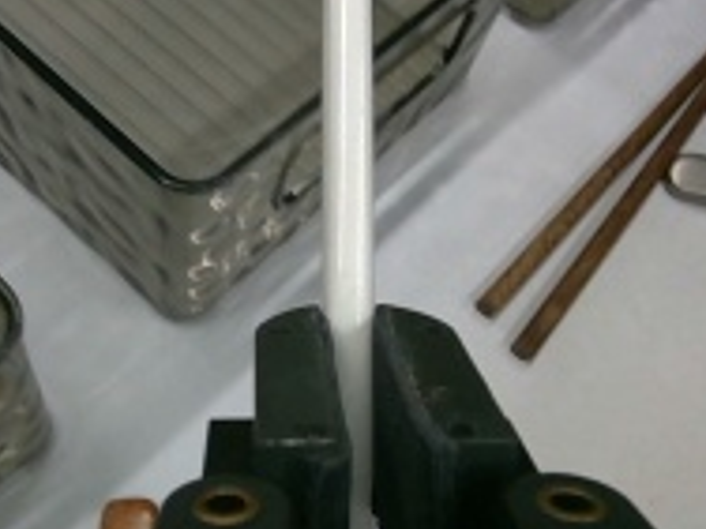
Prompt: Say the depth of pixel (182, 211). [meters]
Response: 0.184 m

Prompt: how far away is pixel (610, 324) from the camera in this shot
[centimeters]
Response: 27.5 cm

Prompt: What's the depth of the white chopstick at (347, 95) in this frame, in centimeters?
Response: 8.9 cm

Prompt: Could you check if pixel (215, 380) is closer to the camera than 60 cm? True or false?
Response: True

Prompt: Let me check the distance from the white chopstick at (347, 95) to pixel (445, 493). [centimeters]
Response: 4.3 cm

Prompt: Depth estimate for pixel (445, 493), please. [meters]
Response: 0.074 m

